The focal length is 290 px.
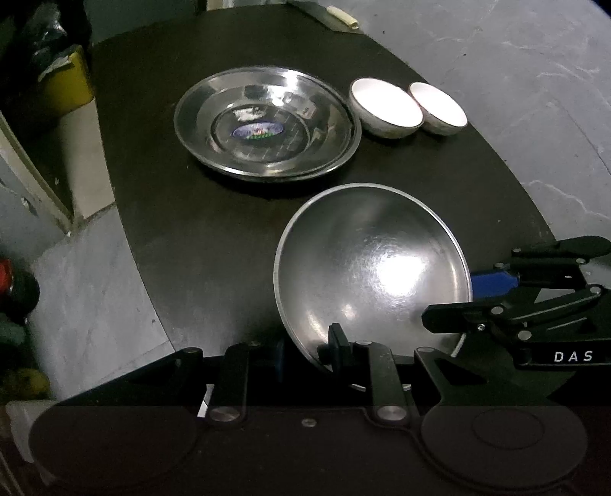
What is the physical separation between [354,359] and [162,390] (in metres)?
0.068

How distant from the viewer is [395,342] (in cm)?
16.8

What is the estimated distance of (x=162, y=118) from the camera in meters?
0.242

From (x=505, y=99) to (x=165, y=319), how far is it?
492mm

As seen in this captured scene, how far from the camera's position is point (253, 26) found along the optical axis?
0.351 m

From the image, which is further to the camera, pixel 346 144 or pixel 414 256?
pixel 346 144

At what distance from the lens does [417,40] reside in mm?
349

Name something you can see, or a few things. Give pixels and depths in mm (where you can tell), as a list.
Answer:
- grey floor (534,95)
- yellow container (68,84)
- pale handle (343,18): 405 mm
- large steel bowl (372,272): 181 mm
- dark table (191,229): 209 mm

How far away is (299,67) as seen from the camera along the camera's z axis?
1.042 feet

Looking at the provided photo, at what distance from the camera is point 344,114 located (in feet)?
0.833

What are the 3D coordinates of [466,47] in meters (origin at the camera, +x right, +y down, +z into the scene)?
(0.237, -0.317, 0.293)

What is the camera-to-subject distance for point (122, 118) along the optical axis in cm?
23.2

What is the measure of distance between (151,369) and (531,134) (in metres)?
0.479

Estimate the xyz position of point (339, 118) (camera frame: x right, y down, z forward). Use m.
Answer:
(0.029, -0.135, 0.254)

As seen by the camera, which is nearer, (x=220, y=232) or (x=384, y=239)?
(x=384, y=239)

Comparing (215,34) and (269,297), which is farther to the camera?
(215,34)

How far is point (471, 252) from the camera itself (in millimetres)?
263

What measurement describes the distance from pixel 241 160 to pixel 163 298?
13.0cm
